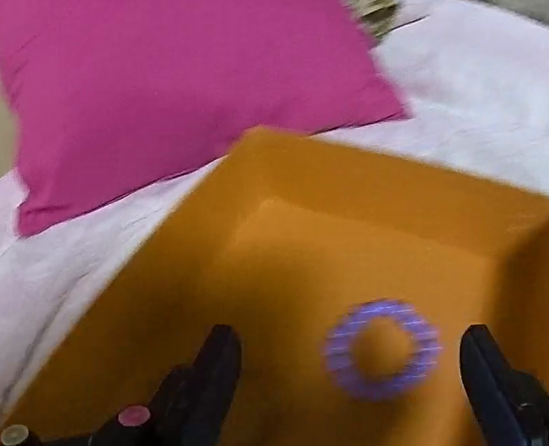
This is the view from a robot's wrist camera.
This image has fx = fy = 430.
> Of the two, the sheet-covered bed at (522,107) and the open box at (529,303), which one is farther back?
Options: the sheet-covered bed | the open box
the sheet-covered bed
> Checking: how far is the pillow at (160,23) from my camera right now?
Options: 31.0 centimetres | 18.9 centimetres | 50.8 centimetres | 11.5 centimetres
31.0 centimetres
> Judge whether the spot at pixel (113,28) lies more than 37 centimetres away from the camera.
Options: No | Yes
No
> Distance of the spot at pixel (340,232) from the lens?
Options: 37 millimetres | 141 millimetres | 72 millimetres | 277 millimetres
277 millimetres
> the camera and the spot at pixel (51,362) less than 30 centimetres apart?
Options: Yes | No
Yes
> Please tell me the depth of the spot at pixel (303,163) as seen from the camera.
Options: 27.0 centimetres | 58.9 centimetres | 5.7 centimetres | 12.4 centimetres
27.0 centimetres
